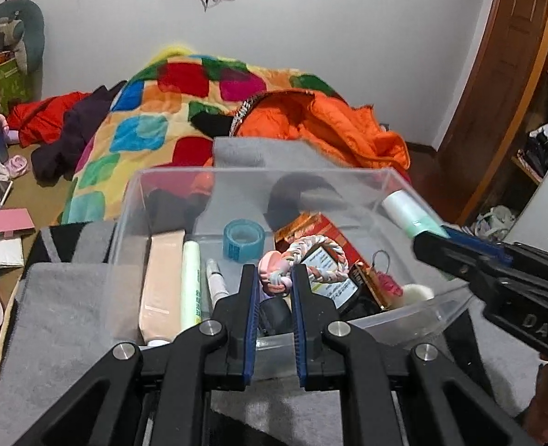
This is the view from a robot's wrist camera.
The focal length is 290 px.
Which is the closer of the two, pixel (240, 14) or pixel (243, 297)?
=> pixel (243, 297)
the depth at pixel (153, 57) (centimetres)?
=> 133.5cm
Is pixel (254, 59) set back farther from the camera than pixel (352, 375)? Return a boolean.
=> true
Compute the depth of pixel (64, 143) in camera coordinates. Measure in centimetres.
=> 61.8cm
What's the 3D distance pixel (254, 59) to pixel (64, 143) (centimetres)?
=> 125.5cm
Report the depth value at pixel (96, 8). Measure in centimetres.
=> 99.9cm
